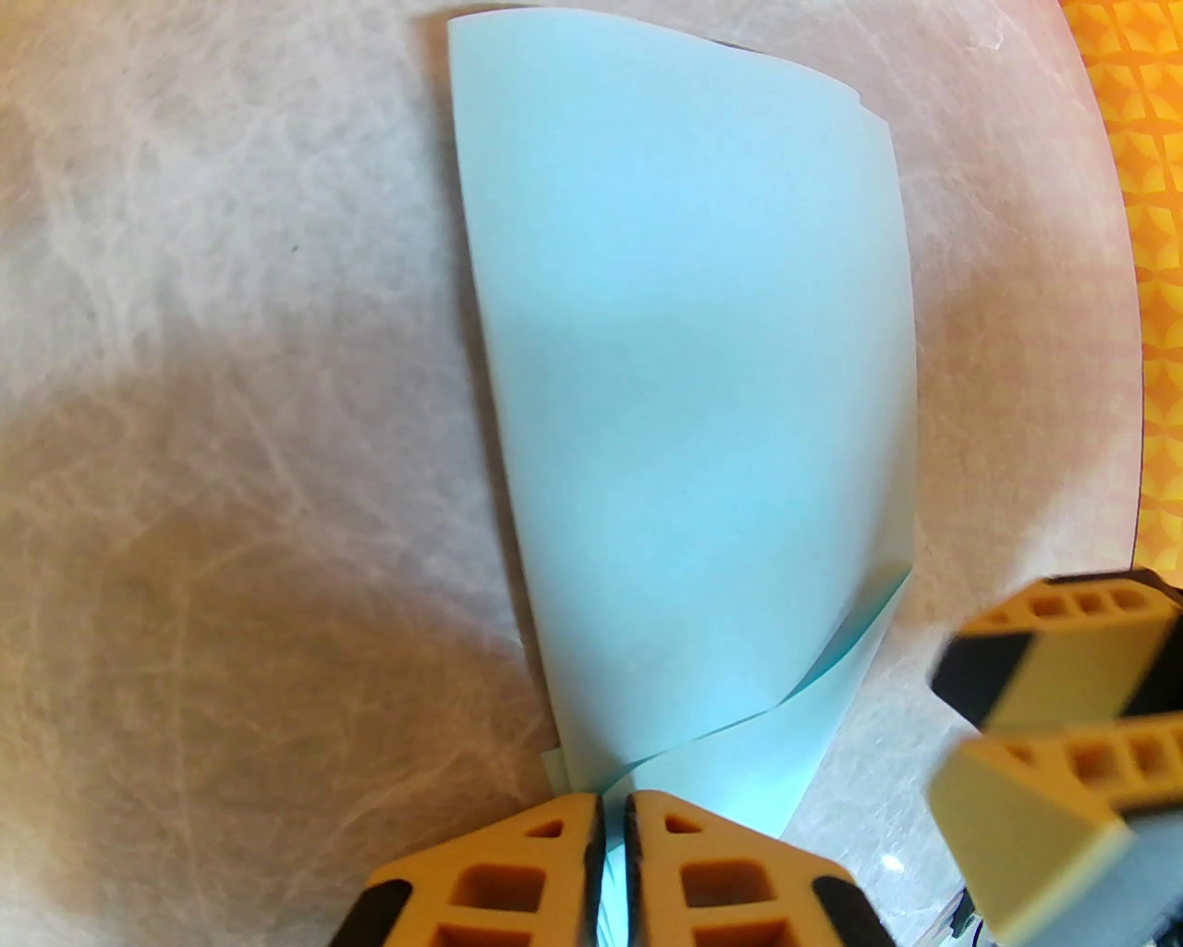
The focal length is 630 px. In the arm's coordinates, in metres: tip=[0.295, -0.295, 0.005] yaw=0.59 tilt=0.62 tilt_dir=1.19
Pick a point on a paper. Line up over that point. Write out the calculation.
Paper: pixel (684, 215)
Going straight down, the gripper lands at: (561, 782)
Gap right in the picture ≈ 0.016 m
Gap up in the picture ≈ 0.087 m
Picture right, in the arm's axes = (cos(yaw), sin(yaw)) = (cos(0.59), sin(0.59)) = (0.831, 0.556)
Picture up, in the arm's axes = (-sin(yaw), cos(yaw)) = (-0.556, 0.831)
Move = gap right × picture right + gap up × picture up = 0.016 × (0.831, 0.556) + 0.087 × (-0.556, 0.831) = (-0.035, 0.081) m
Goal = tip + move = (0.295, -0.295) + (-0.035, 0.081) = (0.260, -0.214) m
Distance to move = √((-0.035)² + 0.081²) = 0.088 m
Lined up before the move (within 0.02 m)? 0.088 ≥ 0.02, so no
